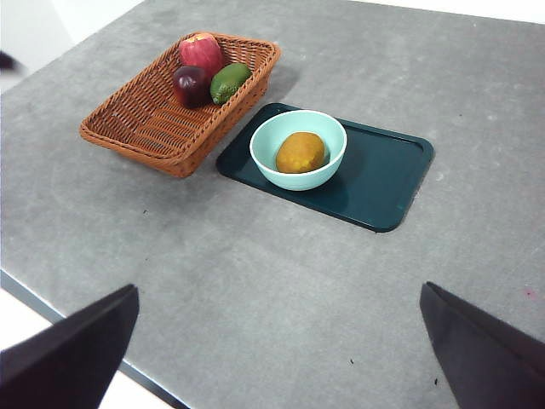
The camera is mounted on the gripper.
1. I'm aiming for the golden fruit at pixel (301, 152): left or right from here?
Pretty sure it's right.
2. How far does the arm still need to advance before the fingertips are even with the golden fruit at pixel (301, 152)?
14.3 inches or so.
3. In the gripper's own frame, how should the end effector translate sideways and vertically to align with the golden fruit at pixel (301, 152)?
You'd move 1.1 inches right and 1.6 inches down.
